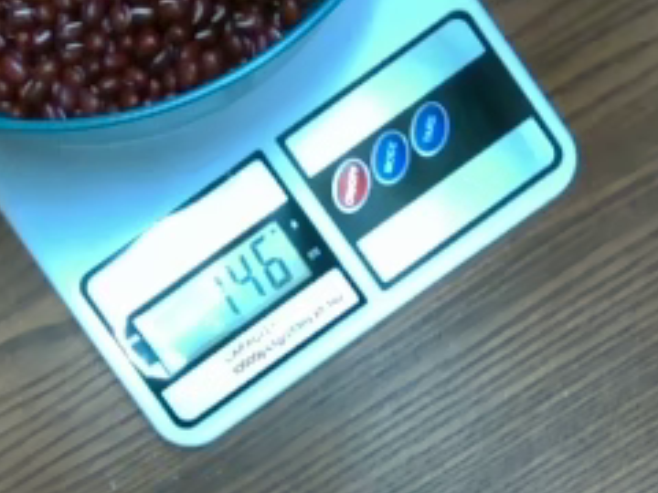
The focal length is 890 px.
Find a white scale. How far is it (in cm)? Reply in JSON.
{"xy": [237, 236], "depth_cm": 26.6}
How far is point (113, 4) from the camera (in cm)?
22.9
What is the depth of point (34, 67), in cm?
23.4
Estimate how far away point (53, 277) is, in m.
0.268
